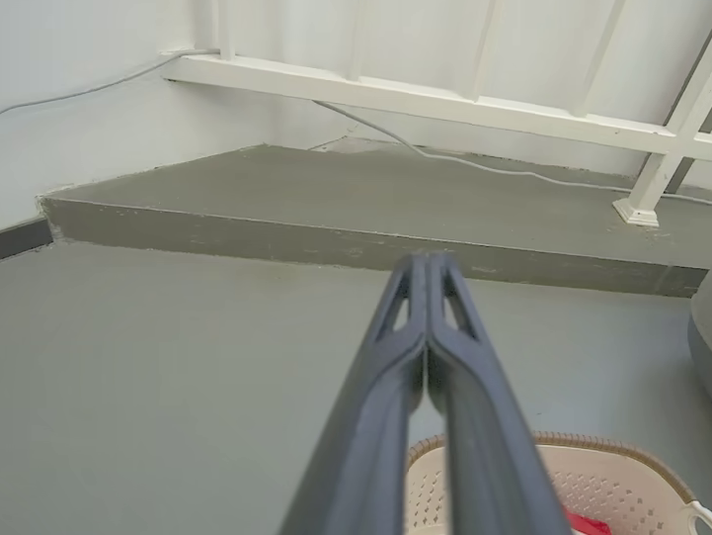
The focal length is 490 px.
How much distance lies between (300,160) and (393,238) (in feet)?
0.85

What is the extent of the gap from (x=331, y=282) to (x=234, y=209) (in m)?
0.19

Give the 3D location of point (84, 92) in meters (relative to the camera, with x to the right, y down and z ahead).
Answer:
(-0.366, -0.237, 0.668)

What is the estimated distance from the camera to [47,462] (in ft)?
1.71

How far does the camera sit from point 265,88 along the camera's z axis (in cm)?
74.2

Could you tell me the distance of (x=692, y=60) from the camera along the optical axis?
938 mm

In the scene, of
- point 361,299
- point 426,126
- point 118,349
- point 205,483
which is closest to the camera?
point 205,483

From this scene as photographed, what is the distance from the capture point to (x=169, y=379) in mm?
610

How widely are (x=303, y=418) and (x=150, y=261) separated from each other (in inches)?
13.95

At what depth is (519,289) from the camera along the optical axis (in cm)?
80.9

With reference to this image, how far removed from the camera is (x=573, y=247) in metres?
0.80

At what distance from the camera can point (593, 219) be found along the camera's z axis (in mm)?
880

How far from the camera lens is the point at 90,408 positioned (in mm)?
571

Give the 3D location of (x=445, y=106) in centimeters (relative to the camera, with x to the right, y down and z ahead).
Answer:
(14.3, -25.9, 75.0)

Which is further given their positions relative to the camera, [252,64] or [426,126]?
[426,126]

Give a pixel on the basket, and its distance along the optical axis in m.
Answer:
(625,496), 0.454 m

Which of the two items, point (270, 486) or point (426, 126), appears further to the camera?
point (426, 126)

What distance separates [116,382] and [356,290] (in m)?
0.34
